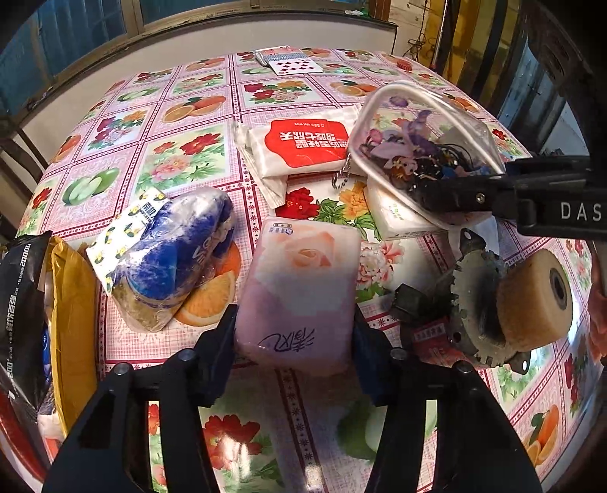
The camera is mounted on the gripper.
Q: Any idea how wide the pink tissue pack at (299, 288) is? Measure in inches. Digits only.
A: 2.2
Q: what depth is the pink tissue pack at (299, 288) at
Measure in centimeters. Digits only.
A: 10.8
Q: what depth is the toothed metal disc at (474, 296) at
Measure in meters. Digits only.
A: 0.076
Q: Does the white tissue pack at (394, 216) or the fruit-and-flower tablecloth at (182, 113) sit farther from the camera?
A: fruit-and-flower tablecloth
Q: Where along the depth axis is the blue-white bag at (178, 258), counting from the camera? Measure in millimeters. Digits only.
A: 102
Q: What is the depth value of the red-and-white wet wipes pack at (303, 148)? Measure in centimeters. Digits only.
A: 14.6
